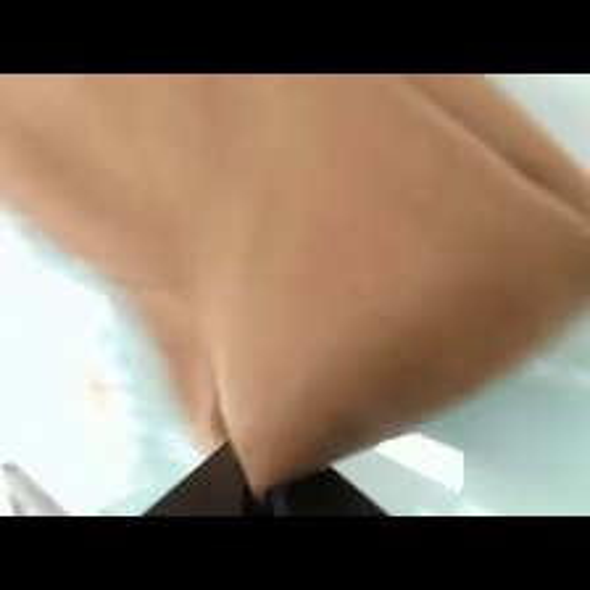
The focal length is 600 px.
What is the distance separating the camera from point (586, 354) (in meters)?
0.17

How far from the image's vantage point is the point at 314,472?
0.15m

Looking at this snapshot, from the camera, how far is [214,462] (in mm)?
162

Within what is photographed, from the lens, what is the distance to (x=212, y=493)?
14.1cm
